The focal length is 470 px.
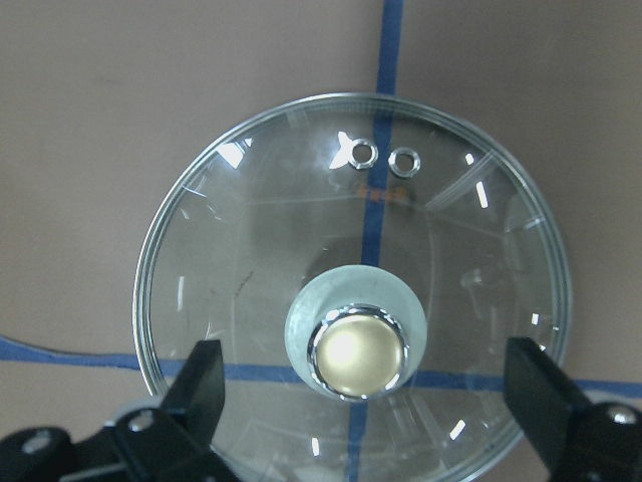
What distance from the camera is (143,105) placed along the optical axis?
24.3 centimetres

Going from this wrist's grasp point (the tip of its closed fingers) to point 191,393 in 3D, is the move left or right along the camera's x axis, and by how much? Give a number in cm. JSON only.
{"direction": "left", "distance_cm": 4.5}

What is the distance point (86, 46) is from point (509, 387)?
249 millimetres

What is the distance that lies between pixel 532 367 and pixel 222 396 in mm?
90

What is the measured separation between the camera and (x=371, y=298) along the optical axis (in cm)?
19.9

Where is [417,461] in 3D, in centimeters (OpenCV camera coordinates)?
(5.2, 13.1, 27.6)

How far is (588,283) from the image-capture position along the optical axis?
26.2cm

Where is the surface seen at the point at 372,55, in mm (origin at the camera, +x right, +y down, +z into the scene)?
(22, -95, 242)

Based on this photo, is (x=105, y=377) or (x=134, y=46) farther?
(x=105, y=377)

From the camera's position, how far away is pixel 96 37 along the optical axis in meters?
0.239

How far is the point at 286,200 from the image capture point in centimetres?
25.1

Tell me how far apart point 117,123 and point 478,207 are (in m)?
0.196

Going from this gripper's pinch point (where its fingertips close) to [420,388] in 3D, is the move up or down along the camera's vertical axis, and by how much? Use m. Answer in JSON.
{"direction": "down", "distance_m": 0.047}

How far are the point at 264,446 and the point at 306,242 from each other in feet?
0.402

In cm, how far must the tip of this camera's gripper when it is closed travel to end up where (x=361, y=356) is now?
3.0

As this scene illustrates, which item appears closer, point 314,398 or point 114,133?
point 114,133

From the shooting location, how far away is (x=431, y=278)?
260mm

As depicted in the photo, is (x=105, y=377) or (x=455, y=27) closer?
(x=455, y=27)

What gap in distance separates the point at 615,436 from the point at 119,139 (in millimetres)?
244

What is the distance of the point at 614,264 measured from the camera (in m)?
0.261

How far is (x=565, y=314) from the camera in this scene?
0.262 meters

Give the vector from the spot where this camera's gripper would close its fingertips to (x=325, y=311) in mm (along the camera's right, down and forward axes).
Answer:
(-13, -8, 40)

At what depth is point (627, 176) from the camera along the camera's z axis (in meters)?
0.254

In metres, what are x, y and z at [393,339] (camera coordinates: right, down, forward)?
(0.026, 0.040, 0.186)

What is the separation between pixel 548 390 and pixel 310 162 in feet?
0.549
